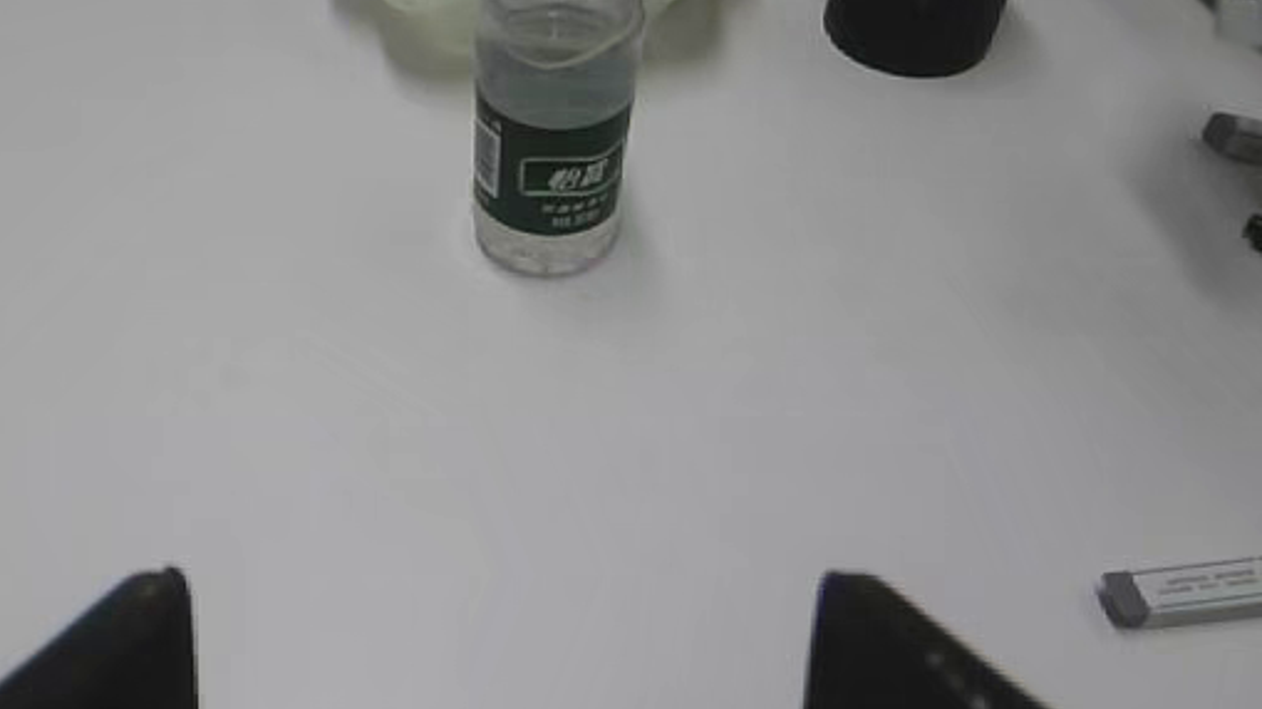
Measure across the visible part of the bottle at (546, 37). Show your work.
Physical size ≈ 5.4 cm
Edge pixels: (479, 29), (637, 48)
Apparent size = √((637 - 479)² + (48 - 29)²) = 159 px
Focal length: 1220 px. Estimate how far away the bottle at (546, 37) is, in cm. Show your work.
Depth = focal length · physical size / apparent size = 1220 · 5.4 / 159 = 41.4 cm
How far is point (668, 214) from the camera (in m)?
0.505
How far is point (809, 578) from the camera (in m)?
0.394
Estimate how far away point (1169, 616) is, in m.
0.381
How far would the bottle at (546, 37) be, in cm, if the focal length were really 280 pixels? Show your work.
Depth = focal length · physical size / apparent size = 280 · 5.4 / 159 = 9.5 cm
